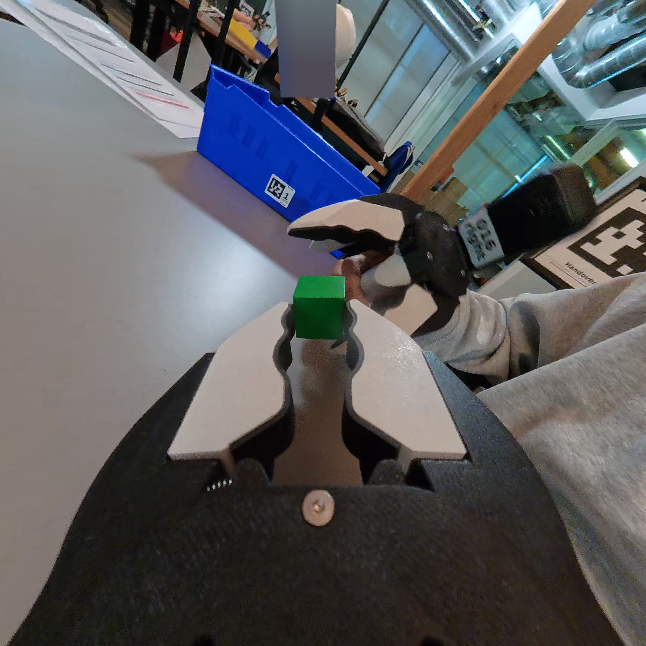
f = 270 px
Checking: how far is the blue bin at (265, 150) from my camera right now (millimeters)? approximately 375 millimeters
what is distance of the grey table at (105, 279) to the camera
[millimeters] approximately 181 millimeters
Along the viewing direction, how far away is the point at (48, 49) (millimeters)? approximately 334 millimeters
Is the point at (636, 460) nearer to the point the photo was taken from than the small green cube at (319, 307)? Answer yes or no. no
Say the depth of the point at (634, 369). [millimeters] approximately 224 millimeters
